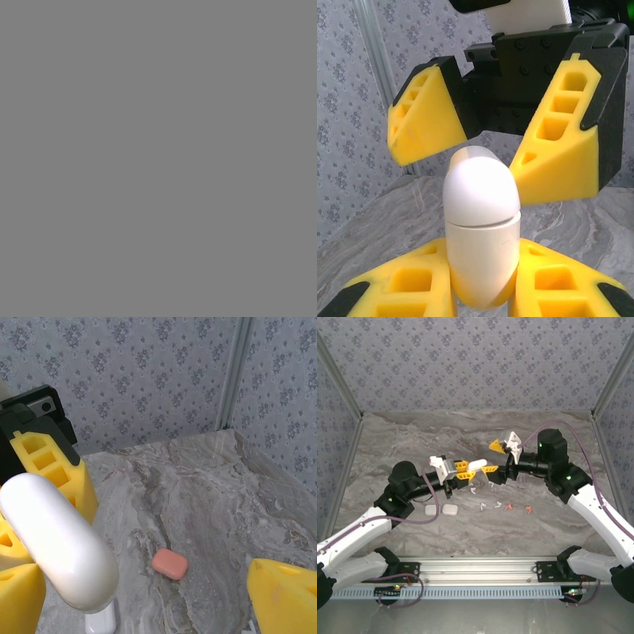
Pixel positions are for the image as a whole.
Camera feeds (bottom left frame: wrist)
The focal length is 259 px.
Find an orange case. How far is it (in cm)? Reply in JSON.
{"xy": [169, 563], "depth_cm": 44.2}
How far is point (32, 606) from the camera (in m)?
0.085
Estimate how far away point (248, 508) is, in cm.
57.3
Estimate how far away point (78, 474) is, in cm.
12.9
